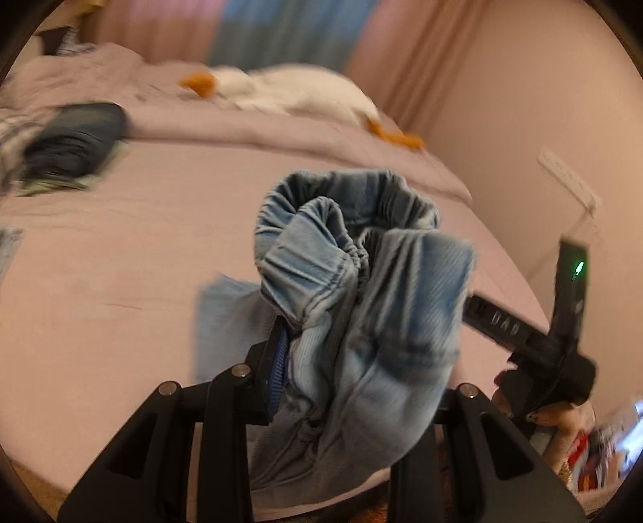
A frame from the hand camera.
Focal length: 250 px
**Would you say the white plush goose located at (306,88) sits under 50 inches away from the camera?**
yep

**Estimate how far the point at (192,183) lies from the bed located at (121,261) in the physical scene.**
8.1 inches

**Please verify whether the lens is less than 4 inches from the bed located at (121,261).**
nope

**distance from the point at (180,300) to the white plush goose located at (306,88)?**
27.7 inches

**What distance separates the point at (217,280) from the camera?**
10.6 inches

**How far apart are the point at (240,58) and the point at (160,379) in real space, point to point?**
51.1 inches

